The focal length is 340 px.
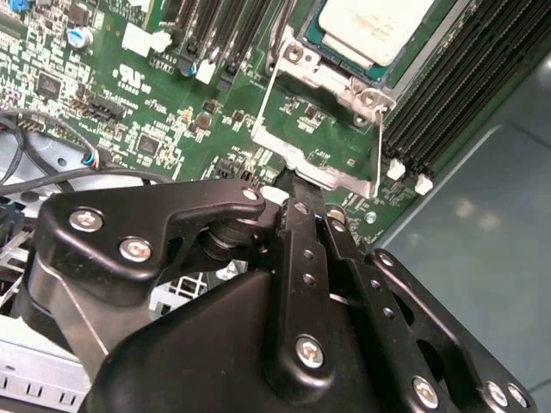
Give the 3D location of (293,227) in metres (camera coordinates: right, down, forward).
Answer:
(0.006, 0.007, 0.108)

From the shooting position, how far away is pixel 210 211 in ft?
0.316

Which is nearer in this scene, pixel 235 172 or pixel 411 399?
pixel 411 399

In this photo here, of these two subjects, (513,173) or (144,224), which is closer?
(144,224)

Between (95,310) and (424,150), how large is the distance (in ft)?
0.615

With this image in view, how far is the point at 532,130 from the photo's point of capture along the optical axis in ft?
0.538

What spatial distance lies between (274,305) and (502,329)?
0.260m

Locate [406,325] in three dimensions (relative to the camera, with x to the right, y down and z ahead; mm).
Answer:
(33, 30, 84)

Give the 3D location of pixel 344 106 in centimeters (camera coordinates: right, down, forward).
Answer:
(3.9, -5.4, 18.7)

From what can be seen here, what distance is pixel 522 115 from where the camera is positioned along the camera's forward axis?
0.173 metres

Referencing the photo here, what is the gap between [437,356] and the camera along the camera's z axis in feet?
0.309

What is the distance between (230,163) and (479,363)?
0.521 feet

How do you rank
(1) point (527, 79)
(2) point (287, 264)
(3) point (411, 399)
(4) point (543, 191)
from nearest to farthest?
(3) point (411, 399), (2) point (287, 264), (4) point (543, 191), (1) point (527, 79)

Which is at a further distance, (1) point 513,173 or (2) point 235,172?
(2) point 235,172

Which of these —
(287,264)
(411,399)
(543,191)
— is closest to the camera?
(411,399)

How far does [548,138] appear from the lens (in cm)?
15.5

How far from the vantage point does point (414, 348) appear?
7.6 cm

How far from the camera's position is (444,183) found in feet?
0.672

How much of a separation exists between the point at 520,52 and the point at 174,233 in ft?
0.630

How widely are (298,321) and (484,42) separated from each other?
176 millimetres

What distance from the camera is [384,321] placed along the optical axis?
8.0 centimetres

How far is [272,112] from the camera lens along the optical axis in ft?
0.624
